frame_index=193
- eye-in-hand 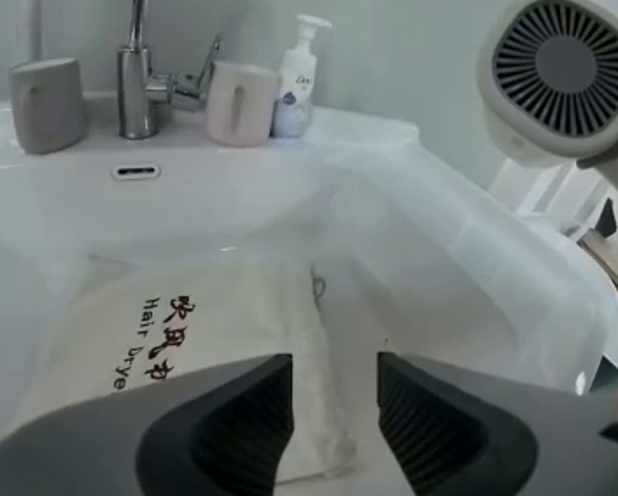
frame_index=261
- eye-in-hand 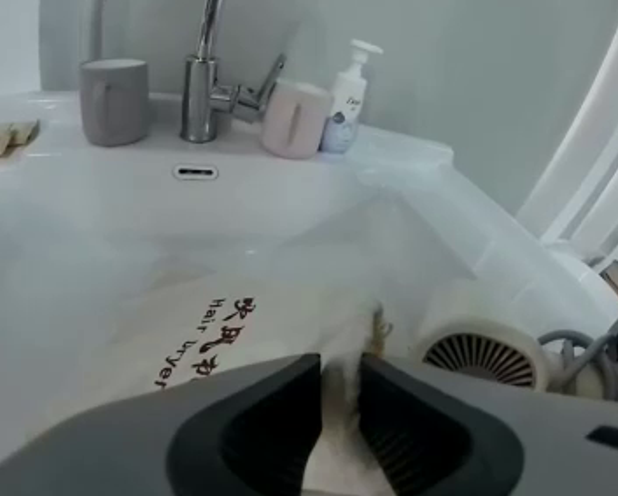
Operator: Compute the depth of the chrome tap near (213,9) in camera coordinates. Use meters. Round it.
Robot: 0.22 m
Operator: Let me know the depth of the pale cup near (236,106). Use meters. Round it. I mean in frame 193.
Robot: 0.27 m
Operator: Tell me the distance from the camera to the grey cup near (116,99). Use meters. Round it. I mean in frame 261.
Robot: 0.23 m
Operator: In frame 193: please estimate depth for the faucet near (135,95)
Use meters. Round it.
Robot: 0.25 m
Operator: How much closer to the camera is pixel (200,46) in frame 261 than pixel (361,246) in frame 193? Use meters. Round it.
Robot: 0.11 m
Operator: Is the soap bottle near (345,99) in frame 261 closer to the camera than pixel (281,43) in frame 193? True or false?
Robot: true
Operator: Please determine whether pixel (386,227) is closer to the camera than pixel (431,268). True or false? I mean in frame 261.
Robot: false
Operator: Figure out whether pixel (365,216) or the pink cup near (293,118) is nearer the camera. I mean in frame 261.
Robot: the pink cup near (293,118)
